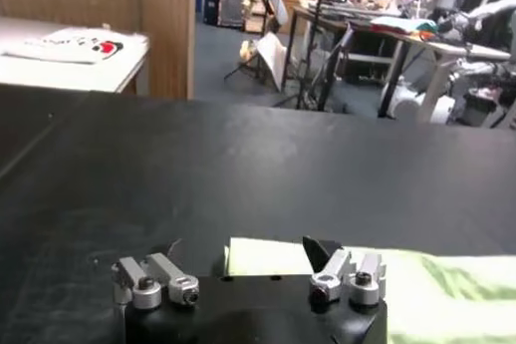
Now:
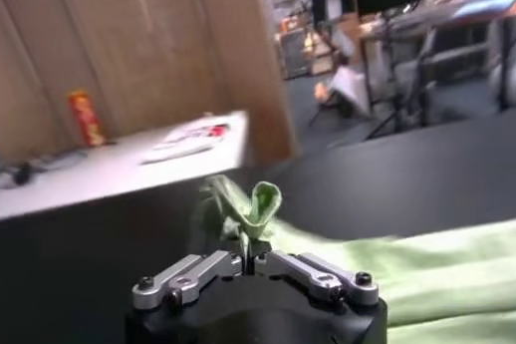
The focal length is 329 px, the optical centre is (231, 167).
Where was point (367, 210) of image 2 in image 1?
[207, 166]
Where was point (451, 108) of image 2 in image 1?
[346, 104]
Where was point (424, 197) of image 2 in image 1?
[261, 168]
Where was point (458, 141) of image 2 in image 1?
[314, 128]
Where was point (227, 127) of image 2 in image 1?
[119, 46]
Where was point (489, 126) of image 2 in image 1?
[343, 123]
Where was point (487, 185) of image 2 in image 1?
[314, 171]
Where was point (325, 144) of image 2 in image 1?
[231, 101]
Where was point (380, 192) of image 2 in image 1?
[228, 154]
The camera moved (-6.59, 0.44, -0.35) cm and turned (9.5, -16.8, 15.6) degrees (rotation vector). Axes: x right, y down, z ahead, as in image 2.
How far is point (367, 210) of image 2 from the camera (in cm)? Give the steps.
Match in image 1: (207, 166)
Lens distortion: small
With the camera's turn undone = (207, 166) rotated by (-9.5, 16.8, -15.6) degrees = (312, 215)
Disparity in x = 312 − 367 = -55 px
Pixels from centre = 312 − 231 = 81 px
Depth = (focal length × move right − pixels from centre × move ahead) ÷ disparity = (329 × (-6.59) − 81 × (-0.35)) ÷ (-55) = (-2168.11 − (-28.35)) ÷ (-55) = -2139.76 ÷ (-55) = 38.9 cm
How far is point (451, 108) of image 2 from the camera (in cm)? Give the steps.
Match in image 1: (346, 104)
Lens distortion: small
With the camera's turn undone = (346, 104) rotated by (-9.5, 16.8, -15.6) degrees = (446, 107)
Disparity in x = 446 − 451 = -5 px, too small to triangulate
Estimated depth ≈ 275.8 cm
